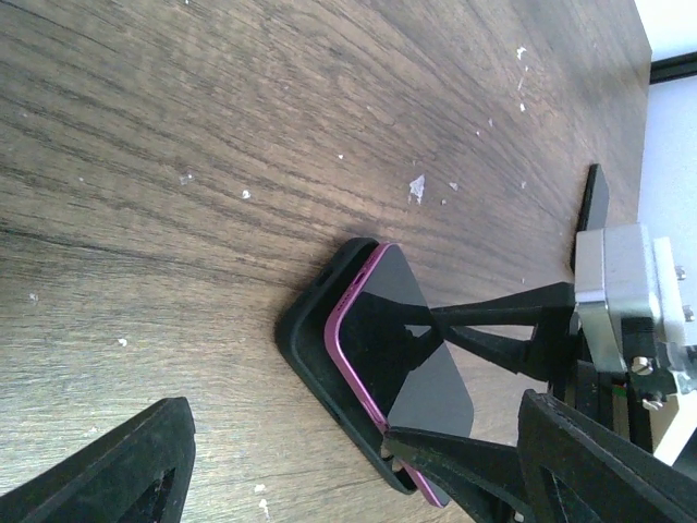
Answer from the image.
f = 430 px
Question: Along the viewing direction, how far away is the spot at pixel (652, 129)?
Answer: about 77.0 cm

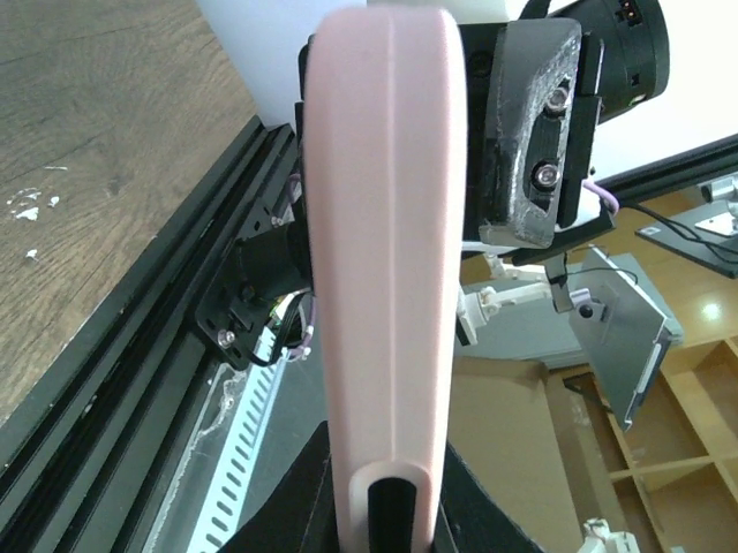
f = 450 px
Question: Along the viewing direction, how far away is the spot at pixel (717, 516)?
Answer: about 274.6 cm

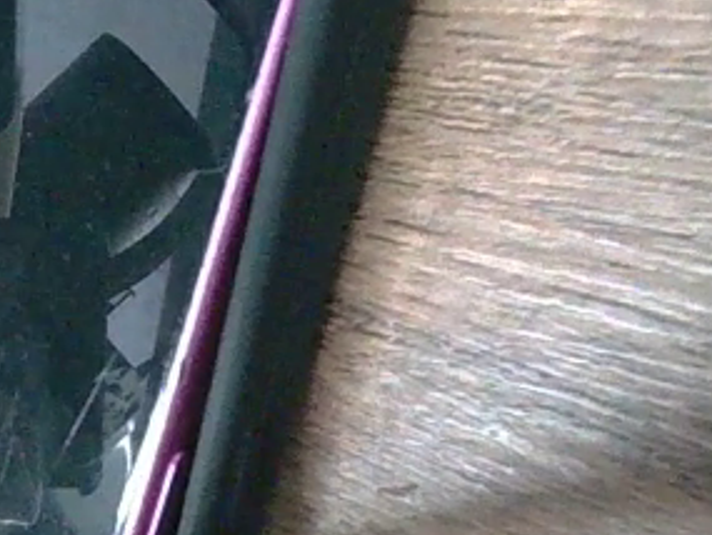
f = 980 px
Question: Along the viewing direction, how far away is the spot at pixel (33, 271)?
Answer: about 9.8 cm

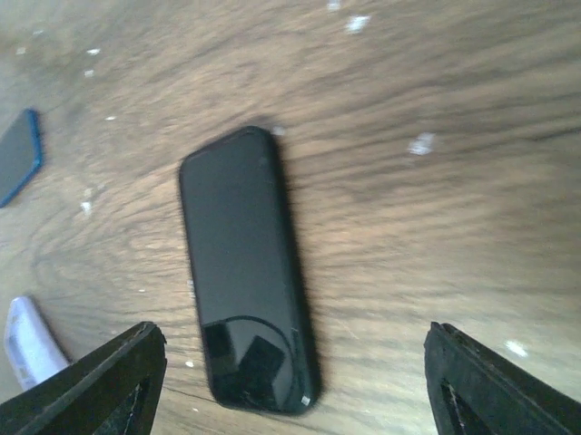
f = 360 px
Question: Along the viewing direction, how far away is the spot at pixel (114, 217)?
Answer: about 29.4 cm

